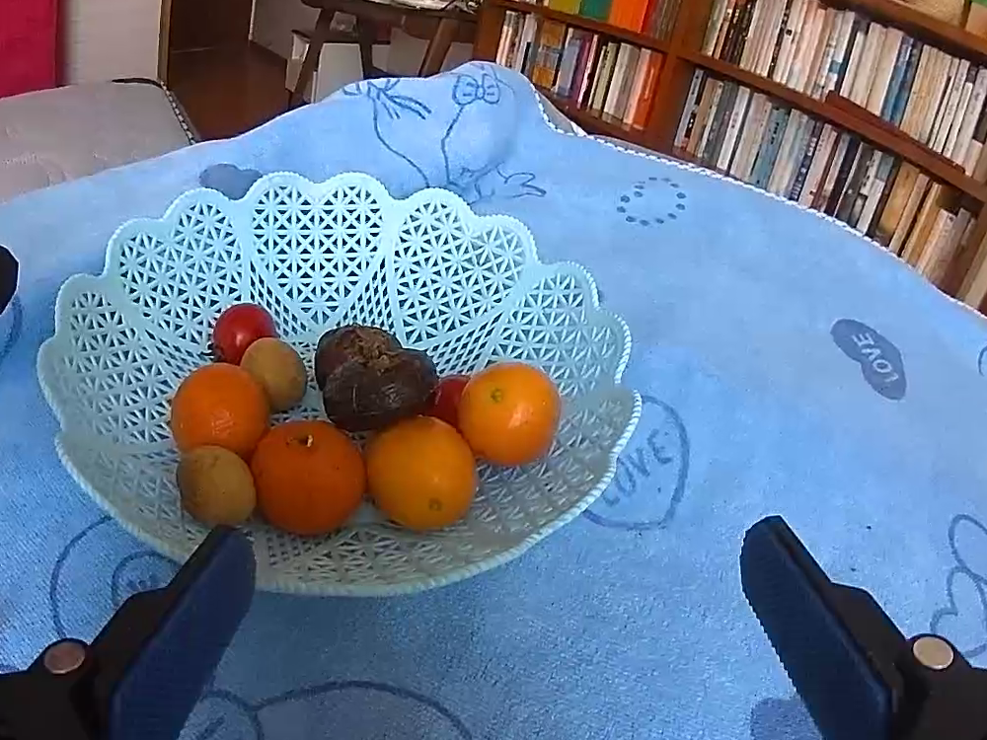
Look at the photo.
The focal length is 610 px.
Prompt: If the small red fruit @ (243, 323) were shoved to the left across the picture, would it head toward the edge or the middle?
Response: the edge

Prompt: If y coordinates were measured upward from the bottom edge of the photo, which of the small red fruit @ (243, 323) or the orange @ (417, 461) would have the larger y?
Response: the small red fruit

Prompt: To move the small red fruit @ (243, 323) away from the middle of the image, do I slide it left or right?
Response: left

